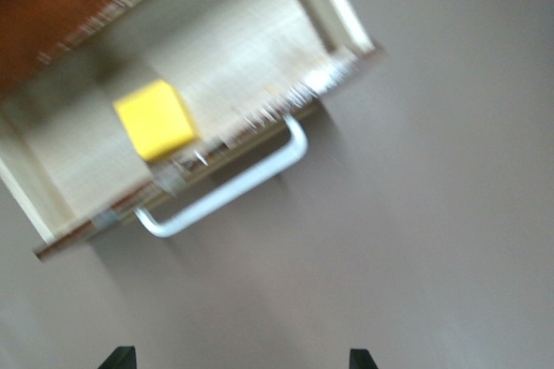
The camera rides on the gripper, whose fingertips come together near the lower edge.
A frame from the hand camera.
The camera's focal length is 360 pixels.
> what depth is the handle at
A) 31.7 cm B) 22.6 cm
A
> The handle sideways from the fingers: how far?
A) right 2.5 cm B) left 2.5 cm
A
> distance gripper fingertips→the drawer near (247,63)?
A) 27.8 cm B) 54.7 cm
A
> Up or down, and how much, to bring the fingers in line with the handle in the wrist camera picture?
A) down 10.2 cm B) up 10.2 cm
B
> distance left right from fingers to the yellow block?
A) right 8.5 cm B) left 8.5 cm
B
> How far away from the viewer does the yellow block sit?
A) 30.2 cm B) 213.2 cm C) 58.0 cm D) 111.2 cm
A
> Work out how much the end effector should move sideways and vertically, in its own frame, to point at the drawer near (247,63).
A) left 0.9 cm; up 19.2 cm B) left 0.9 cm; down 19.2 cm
A
